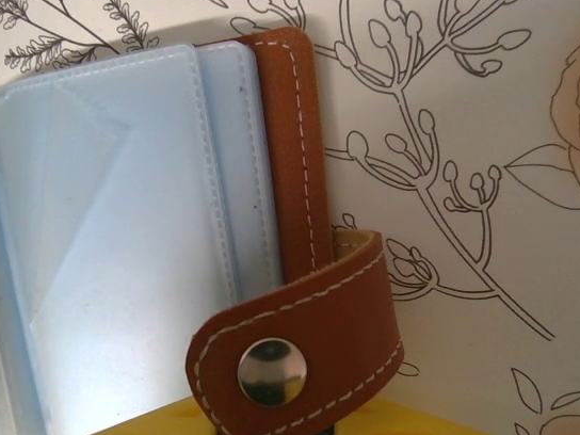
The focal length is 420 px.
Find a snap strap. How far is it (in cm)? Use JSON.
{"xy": [295, 365], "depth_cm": 6.0}
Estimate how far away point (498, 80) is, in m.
0.075
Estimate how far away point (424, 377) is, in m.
0.088
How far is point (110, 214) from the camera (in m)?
0.089
